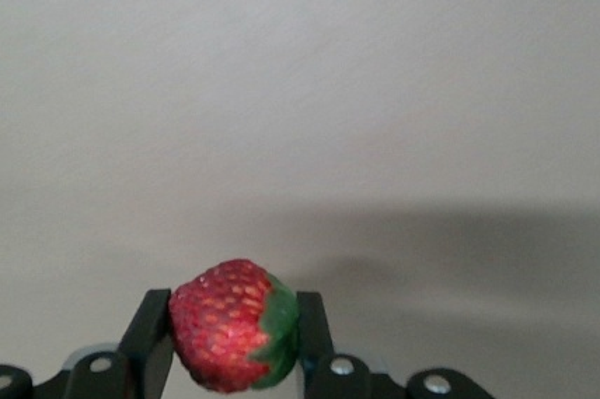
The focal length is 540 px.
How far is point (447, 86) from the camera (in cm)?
20.6
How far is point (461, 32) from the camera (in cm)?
20.5
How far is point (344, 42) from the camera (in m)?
0.213
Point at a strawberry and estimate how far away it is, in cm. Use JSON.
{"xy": [233, 315], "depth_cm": 12.5}
